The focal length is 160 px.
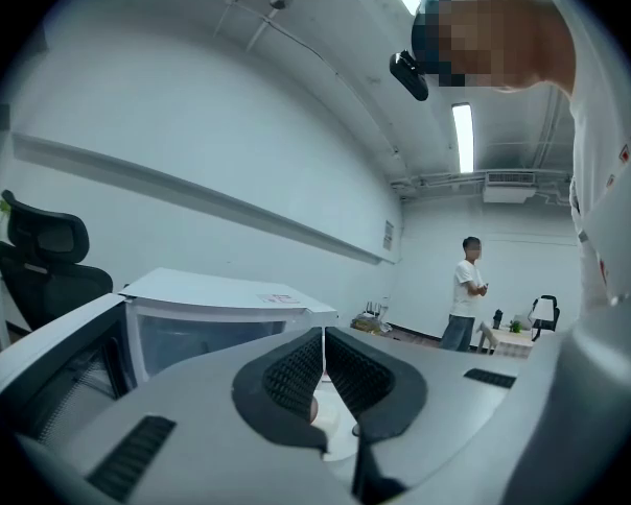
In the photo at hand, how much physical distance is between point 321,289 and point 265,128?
183.3cm

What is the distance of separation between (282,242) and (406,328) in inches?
122.30

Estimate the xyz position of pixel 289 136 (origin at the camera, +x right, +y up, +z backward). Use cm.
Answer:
(-25.7, 113.6, -132.8)

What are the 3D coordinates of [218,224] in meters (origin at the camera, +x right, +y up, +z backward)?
(-0.774, 0.220, -1.150)

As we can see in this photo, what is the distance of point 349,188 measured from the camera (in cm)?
196.8

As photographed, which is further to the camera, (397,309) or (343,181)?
(397,309)

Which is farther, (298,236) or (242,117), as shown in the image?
(298,236)

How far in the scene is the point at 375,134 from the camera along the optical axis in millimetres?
1863

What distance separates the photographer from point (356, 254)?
7.913 ft

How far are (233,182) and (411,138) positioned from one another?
8.390 feet

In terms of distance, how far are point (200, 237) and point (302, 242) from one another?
0.991 m

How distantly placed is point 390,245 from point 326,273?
66.06 inches

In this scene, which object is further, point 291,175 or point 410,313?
point 410,313

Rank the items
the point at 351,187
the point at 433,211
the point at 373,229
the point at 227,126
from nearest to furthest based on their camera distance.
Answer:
the point at 227,126 → the point at 351,187 → the point at 373,229 → the point at 433,211

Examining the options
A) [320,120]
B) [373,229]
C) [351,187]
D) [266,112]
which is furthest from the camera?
[373,229]

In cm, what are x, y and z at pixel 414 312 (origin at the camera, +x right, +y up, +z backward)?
(203.3, -125.2, -282.4)

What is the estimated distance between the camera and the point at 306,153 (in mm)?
1477

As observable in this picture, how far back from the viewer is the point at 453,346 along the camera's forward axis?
3.822 feet

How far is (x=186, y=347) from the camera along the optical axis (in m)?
0.345

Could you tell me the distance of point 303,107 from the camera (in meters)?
1.381

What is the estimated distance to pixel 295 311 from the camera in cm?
33.3

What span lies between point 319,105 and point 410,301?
3724 millimetres

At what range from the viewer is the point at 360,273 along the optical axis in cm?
253.5
